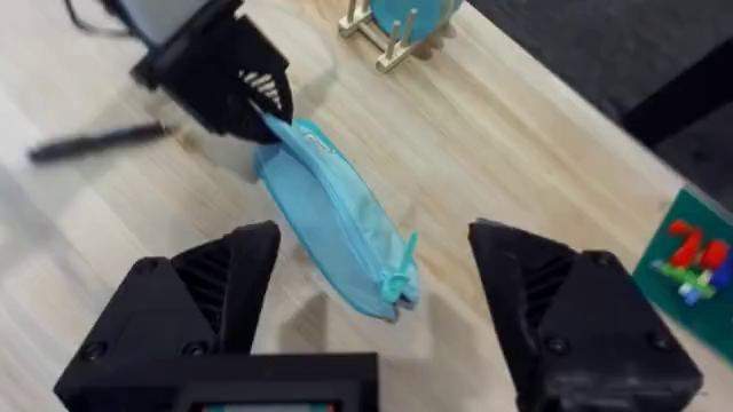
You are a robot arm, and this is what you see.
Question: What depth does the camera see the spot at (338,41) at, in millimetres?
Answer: The depth is 519mm.

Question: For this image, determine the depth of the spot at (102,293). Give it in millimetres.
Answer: Somewhere near 395mm.

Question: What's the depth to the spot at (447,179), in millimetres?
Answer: Roughly 478mm.

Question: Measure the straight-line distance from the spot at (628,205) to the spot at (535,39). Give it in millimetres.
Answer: 1380mm or so.

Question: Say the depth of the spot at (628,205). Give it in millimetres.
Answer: Close to 497mm.

